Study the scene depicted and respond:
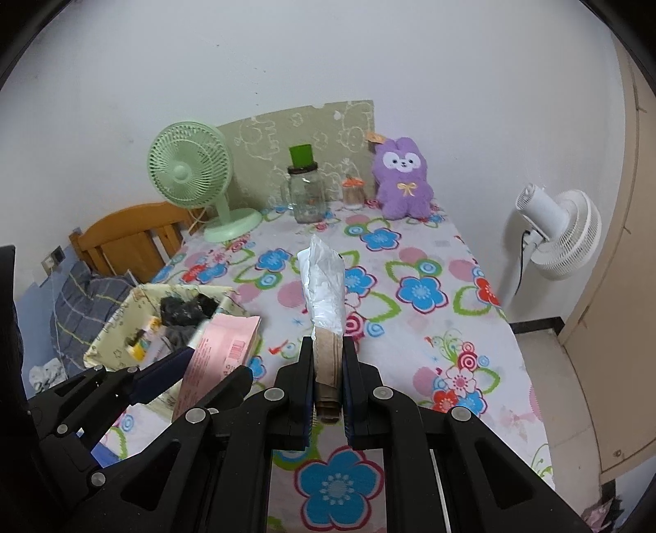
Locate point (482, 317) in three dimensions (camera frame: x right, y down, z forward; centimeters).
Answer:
(22.5, 5.2, 31.2)

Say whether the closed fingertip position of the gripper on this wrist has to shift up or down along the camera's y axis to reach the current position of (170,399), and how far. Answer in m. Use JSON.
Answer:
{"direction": "down", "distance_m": 0.068}

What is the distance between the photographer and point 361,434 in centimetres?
6.5

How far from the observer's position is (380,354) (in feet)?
0.977

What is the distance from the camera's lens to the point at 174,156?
16.64 inches

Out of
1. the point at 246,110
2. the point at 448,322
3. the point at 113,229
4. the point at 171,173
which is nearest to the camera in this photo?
the point at 448,322

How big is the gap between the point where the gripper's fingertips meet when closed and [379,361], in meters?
0.183

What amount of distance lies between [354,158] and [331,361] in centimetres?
64.6

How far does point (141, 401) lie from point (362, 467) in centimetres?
20.0

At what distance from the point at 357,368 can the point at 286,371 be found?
0.096ft

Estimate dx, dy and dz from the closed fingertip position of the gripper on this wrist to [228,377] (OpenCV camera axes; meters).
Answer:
(-0.052, 0.014, -0.010)

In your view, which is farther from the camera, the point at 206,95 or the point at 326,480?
the point at 206,95

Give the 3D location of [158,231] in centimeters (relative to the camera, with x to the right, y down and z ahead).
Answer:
(-62.8, -18.5, 78.6)

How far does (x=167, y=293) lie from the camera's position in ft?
1.015

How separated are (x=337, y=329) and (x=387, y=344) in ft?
0.712

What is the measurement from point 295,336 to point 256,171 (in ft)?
1.779

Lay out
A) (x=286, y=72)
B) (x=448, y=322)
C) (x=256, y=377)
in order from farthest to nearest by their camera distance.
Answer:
1. (x=286, y=72)
2. (x=448, y=322)
3. (x=256, y=377)

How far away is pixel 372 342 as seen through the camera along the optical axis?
0.314 m

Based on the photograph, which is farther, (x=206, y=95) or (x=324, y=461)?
(x=206, y=95)

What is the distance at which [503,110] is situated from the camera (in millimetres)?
457

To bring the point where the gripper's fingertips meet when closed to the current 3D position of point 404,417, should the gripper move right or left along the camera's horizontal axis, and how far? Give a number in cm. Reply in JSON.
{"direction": "right", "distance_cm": 2.2}

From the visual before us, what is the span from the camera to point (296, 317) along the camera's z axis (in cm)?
36.7

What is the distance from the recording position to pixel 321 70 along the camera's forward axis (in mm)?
477

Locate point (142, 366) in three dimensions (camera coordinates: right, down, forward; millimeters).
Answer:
(-247, 115, 259)

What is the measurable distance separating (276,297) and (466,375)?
0.306m

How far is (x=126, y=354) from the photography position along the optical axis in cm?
27.7

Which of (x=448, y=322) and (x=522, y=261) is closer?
(x=448, y=322)
